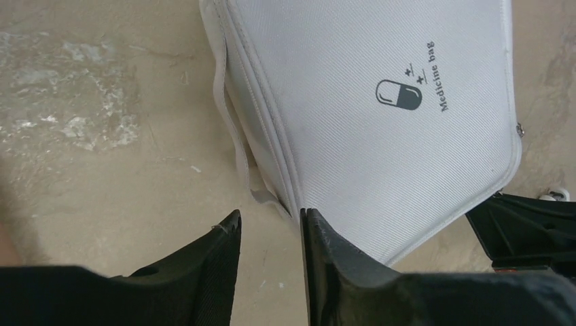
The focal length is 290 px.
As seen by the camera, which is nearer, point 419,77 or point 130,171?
point 419,77

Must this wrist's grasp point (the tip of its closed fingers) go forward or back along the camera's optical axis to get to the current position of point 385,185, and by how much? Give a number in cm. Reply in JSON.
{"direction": "forward", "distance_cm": 2.6}

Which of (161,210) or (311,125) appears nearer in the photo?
(311,125)

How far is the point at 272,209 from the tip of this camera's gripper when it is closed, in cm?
13.7

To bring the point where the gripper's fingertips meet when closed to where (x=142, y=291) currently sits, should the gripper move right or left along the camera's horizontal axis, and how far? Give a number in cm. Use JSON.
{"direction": "left", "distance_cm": 1.6}

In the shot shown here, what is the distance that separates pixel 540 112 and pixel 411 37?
1.330 ft

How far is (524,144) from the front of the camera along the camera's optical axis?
434mm

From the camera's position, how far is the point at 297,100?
0.14 metres

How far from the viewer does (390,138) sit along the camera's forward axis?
0.553 ft

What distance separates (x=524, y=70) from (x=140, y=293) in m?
0.51

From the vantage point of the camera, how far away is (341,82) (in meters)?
0.15

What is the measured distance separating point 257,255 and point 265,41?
0.715 feet

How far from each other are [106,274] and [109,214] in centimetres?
5.2

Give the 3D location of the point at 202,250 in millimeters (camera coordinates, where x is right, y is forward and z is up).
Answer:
(-29, 93, -27)

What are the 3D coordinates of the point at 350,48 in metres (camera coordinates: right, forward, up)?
(0.029, 0.146, 0.059)

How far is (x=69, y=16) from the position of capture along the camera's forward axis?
188mm

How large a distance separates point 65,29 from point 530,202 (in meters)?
0.40

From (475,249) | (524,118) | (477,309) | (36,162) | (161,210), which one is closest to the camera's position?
(477,309)

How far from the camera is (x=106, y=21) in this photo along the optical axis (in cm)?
19.7

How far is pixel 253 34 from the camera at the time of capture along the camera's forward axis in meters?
0.12

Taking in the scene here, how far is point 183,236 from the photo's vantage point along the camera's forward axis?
254 millimetres

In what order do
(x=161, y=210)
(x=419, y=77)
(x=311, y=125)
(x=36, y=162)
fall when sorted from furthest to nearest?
(x=161, y=210) → (x=36, y=162) → (x=419, y=77) → (x=311, y=125)

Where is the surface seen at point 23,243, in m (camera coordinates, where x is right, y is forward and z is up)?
(-0.193, 0.207, -0.056)

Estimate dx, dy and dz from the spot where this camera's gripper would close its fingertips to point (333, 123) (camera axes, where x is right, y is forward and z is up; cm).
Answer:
(2.9, 0.1, 4.6)

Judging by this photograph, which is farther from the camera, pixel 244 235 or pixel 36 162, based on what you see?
pixel 244 235

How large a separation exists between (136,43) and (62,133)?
81 millimetres

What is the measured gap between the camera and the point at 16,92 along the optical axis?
0.19 meters
